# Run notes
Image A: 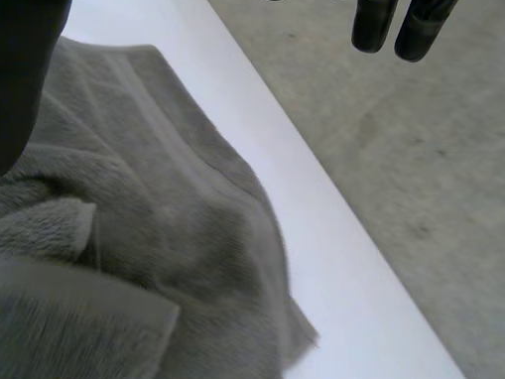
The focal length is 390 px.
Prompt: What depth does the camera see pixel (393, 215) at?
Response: ~0.627 m

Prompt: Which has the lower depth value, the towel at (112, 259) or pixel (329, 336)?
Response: The towel at (112, 259)

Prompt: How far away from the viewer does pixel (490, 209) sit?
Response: ~0.547 m

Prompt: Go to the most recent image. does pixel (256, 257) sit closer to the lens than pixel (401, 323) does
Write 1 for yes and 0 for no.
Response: 1

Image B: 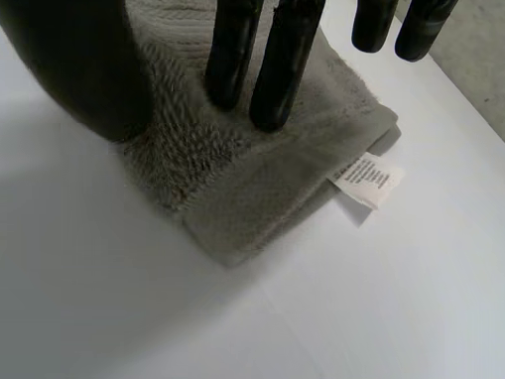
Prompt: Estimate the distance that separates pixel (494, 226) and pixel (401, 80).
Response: ~0.170 m

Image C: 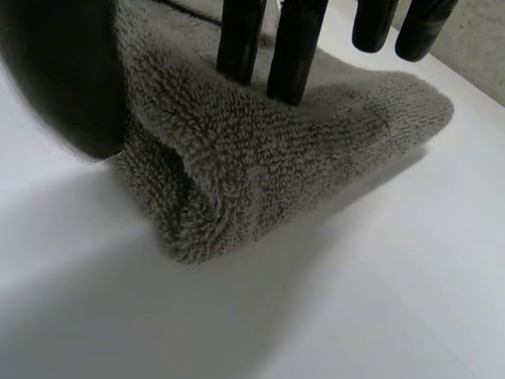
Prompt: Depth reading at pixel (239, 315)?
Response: ~0.177 m

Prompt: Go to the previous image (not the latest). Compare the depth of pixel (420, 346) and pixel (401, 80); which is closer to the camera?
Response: Pixel (420, 346)

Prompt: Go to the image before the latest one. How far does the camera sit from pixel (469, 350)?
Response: ~0.216 m

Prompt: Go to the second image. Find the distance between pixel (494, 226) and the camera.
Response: ~0.327 m

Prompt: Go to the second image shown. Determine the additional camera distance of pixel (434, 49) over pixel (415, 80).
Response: ~0.126 m

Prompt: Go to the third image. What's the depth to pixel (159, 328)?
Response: ~0.162 m

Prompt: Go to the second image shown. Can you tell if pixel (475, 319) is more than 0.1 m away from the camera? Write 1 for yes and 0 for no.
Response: 1

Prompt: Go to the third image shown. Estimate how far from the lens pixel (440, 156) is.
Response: ~0.325 m

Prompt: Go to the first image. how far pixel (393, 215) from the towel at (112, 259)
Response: ~0.493 m

